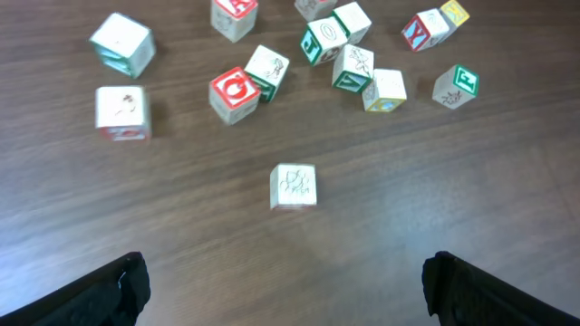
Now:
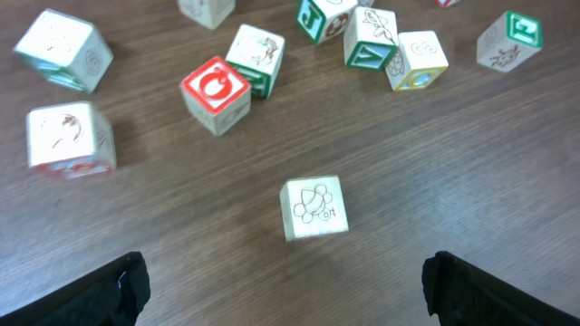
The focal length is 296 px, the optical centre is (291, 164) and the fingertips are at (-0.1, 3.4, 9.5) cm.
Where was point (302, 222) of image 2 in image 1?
[285, 193]
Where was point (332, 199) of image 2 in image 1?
[308, 181]
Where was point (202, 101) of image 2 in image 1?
[224, 99]
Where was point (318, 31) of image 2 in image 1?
[315, 57]
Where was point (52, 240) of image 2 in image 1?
[98, 184]
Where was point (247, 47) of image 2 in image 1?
[262, 64]
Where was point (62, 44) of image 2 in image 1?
[126, 41]
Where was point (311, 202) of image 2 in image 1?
[293, 181]
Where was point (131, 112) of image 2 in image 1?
[165, 98]
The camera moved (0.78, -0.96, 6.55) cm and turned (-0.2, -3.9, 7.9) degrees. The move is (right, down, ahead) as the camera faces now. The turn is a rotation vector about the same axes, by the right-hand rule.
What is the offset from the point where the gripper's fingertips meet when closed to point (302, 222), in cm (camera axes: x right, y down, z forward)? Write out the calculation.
Same point in image 1: (285, 193)
Lens distortion: small
Corrected for the turn = (285, 193) rotated by (0.2, 3.9, -7.9) degrees = (309, 191)
Disparity in y = 191 - 222 = -31 px
Pixels from centre = 191 - 164 = 27 px
Depth = (focal length × move down - pixels from centre × move ahead) / disparity = (296 × (-0.96) - 27 × 6.55) / (-31) = (-284.16 - 176.85) / (-31) = -461.01 / (-31) = 14.9 cm
Right of the camera = (x - centre x) × depth / focal length = (302 - 291) × 14.9 / 296 = 0.6 cm
Down from the camera = (y - centre y) × depth / focal length = (222 - 164) × 14.9 / 296 = 2.9 cm
Offset = (right, down, depth) - fingertips = (0.6, 2.9, 14.9) - (-0.1, 3.4, 9.5) = (0.7, -0.5, 5.4) cm
Between the fingers? no
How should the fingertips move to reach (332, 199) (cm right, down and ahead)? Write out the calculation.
Same point in image 1: (308, 181)
Lens distortion: small
Corrected for the turn = (308, 181) rotated by (0.2, 3.9, -7.9) degrees = (330, 176)
Disparity in y = 176 - 199 = -23 px
Pixels from centre = 176 - 164 = 12 px
Depth = (focal length × move down - pixels from centre × move ahead) / disparity = (296 × (-0.96) - 12 × 6.55) / (-23) = (-284.16 - 78.6) / (-23) = -362.76 / (-23) = 15.8 cm
Right of the camera = (x - centre x) × depth / focal length = (332 - 291) × 15.8 / 296 = 2.2 cm
Down from the camera = (y - centre y) × depth / focal length = (199 - 164) × 15.8 / 296 = 1.9 cm
Offset = (right, down, depth) - fingertips = (2.2, 1.9, 15.8) - (-0.1, 3.4, 9.5) = (2.3, -1.5, 6.3) cm
Between the fingers? no
